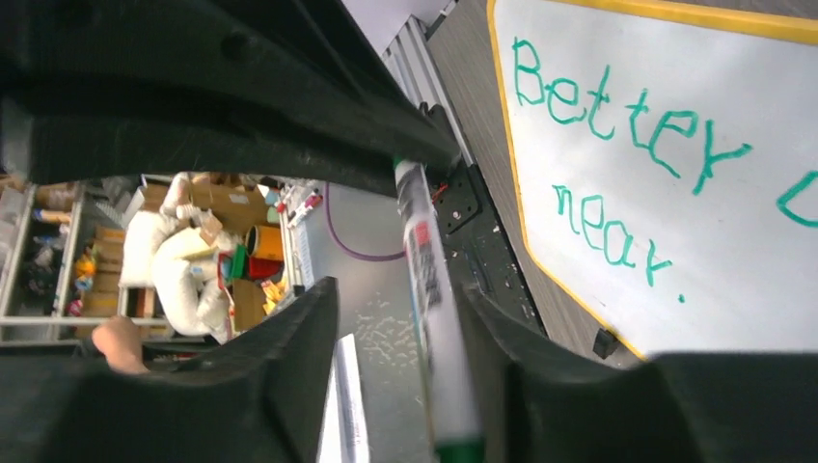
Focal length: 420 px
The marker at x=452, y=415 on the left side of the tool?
No.

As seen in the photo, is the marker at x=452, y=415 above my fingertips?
No.

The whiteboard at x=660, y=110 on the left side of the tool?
No.

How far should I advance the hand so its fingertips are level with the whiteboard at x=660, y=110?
96 mm.

